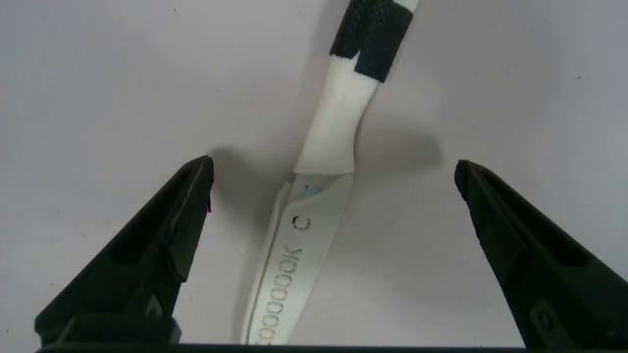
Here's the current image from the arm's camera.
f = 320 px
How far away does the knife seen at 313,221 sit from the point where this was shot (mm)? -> 143 mm
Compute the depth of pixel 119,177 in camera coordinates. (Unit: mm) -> 140 mm
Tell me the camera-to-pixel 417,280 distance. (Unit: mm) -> 158 mm
